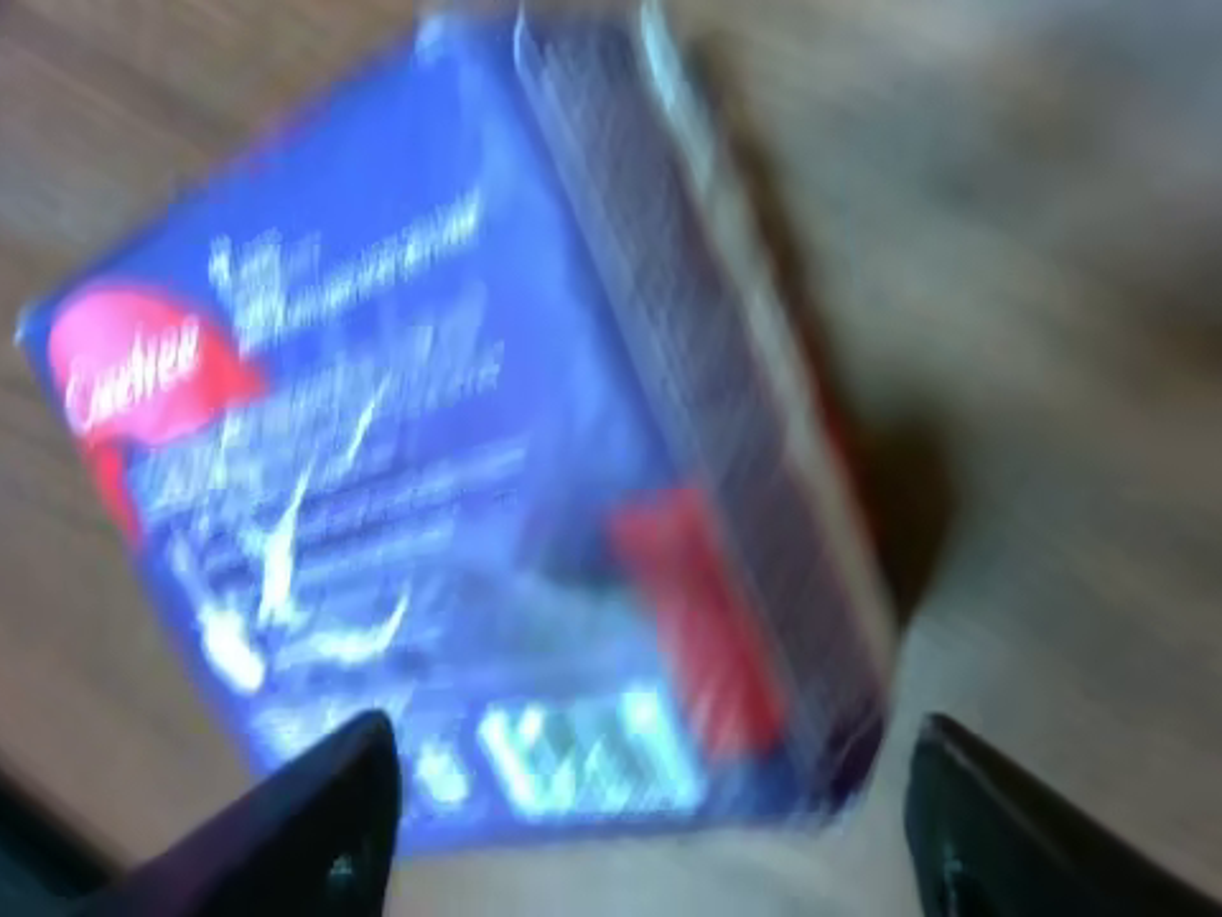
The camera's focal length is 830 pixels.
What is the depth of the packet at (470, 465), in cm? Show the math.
Physical span ≈ 11.1 cm
Edge pixels: (308, 108), (637, 829)
Span in pixels = √((637 − 308)² + (829 − 108)²) = 793 px
Distance = focal length × physical span ÷ span in pixels = 830 × 11.1 ÷ 793 = 11.6 cm
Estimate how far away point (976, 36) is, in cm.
12.2
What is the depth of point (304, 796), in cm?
7.2
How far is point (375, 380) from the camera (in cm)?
11.7
